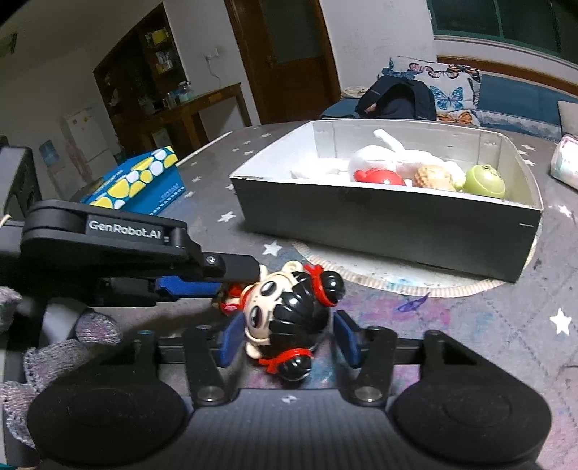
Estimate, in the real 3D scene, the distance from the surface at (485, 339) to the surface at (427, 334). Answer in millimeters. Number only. 103
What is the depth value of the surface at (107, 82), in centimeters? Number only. 289.8
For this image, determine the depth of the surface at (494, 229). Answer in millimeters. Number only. 146
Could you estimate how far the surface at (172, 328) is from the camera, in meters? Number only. 0.216
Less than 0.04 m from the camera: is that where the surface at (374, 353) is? No
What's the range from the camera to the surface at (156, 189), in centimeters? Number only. 39.9
